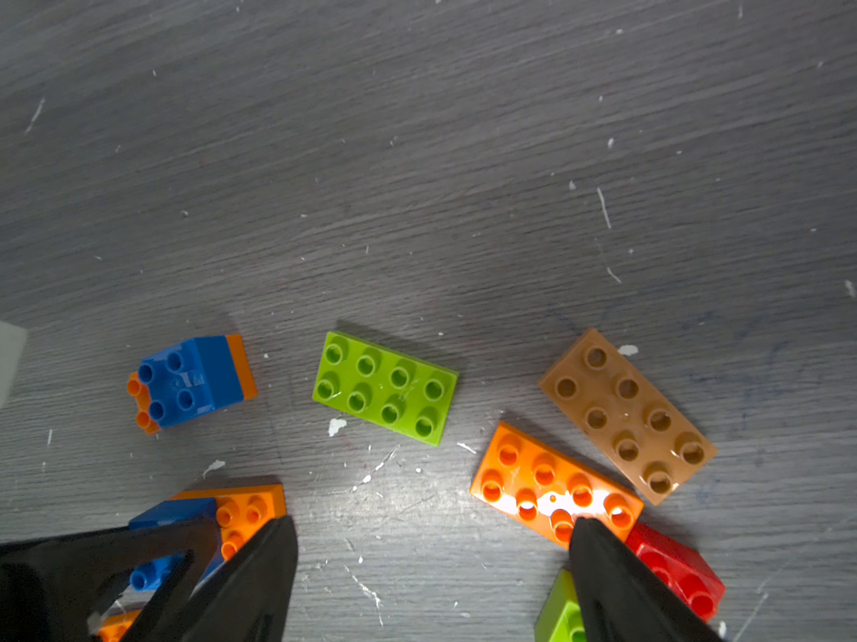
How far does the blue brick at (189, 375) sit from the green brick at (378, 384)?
3 inches

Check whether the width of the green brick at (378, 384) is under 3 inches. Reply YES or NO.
YES

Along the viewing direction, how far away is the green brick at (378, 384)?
6 inches

